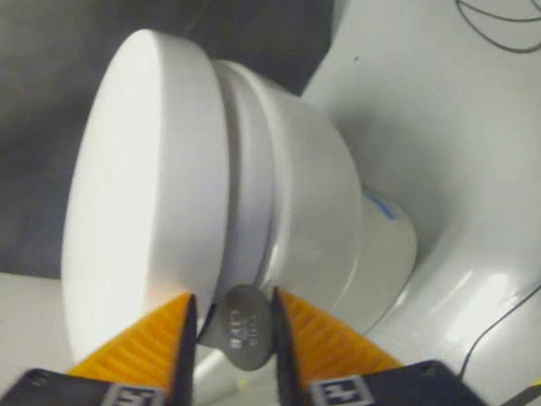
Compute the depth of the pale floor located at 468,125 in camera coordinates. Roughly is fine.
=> 38 cm
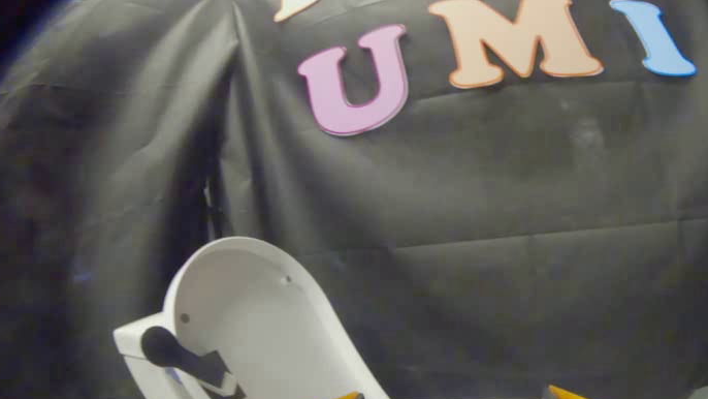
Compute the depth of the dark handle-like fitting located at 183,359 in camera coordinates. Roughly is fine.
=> 30 cm
